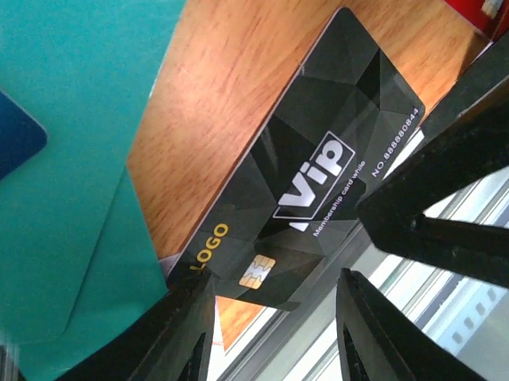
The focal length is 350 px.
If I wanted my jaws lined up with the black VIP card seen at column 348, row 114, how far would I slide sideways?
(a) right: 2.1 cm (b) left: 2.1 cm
a
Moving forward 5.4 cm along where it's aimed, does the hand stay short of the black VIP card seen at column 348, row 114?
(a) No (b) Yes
a
